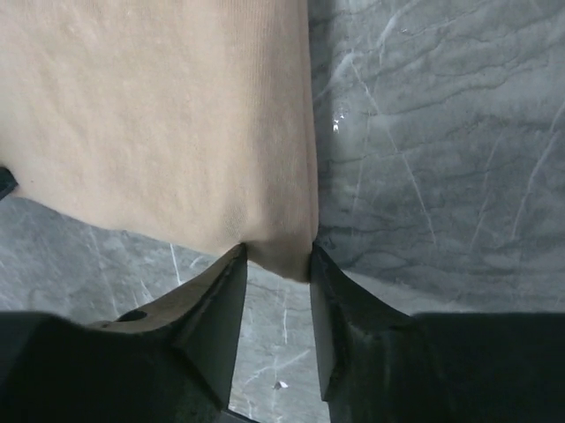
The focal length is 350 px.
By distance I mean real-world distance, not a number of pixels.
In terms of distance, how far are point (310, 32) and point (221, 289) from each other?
79 millimetres

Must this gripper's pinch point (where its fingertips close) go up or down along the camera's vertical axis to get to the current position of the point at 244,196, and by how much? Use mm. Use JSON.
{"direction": "up", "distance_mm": 24}

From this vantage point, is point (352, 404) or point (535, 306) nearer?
point (352, 404)

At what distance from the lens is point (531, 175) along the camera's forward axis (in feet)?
0.312

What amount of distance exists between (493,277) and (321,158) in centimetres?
7.1

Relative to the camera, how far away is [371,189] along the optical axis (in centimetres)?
12.1

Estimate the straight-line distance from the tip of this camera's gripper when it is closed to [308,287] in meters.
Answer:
0.028

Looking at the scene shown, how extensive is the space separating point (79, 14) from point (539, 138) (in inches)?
6.31

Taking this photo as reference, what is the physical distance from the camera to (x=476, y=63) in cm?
8.7

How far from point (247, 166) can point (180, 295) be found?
0.050m

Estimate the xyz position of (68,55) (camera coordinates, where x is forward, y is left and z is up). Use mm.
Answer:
(144, 93, 65)

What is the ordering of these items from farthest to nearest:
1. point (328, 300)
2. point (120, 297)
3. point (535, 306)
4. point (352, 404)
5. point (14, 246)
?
point (14, 246), point (120, 297), point (535, 306), point (328, 300), point (352, 404)

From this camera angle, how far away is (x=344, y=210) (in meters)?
0.131

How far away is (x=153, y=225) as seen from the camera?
0.170m

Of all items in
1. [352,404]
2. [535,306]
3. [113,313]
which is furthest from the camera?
[113,313]

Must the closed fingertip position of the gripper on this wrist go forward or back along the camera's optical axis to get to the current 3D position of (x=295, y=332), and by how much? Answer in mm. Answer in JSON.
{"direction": "forward", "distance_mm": 41}

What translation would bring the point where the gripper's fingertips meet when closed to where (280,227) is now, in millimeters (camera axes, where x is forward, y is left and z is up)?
(-19, -2, 12)

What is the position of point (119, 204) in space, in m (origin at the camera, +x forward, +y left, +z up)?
(0.177, 0.087, 0.002)

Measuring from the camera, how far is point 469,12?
8.3 centimetres

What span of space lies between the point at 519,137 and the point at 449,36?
0.032 meters

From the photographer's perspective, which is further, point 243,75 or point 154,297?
point 154,297

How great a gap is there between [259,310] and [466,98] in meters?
0.148

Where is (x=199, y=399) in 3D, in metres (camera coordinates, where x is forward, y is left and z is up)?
(0.077, 0.020, -0.042)

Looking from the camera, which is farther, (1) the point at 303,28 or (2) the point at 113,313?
(2) the point at 113,313

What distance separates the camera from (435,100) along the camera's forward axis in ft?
0.316

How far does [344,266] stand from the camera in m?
0.146

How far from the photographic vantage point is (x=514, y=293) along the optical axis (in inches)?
4.59
